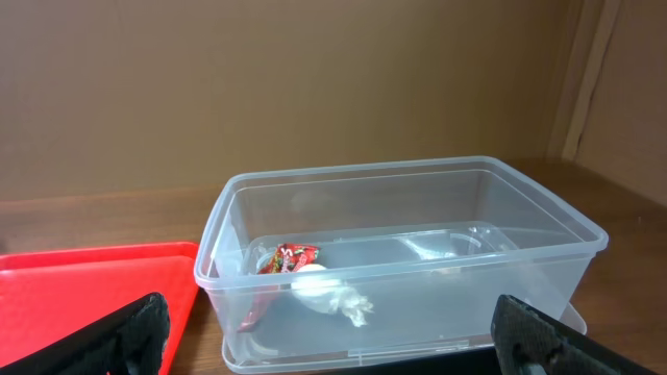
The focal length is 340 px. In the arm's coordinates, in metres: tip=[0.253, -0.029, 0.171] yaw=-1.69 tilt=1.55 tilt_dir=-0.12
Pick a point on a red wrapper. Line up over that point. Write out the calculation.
Red wrapper: pixel (295, 255)
Going straight down, the gripper lands: below the picture
Gap right in the picture: about -0.046 m
Gap up in the picture: about 0.245 m
Picture right, in the arm's axes = (cos(yaw), sin(yaw)) = (cos(-1.69), sin(-1.69)) = (-0.119, -0.993)
Picture up, in the arm's axes = (-sin(yaw), cos(yaw)) = (0.993, -0.119)
Move = gap right * picture right + gap up * picture up = -0.046 * (-0.119, -0.993) + 0.245 * (0.993, -0.119) = (0.249, 0.017) m
New position = tip + move = (0.253, -0.029) + (0.249, 0.017) = (0.502, -0.012) m
Distance to move = sqrt(0.249^2 + 0.017^2) = 0.250 m
Lined up to begin with (within 0.02 m)? 0.250 >= 0.02, so no
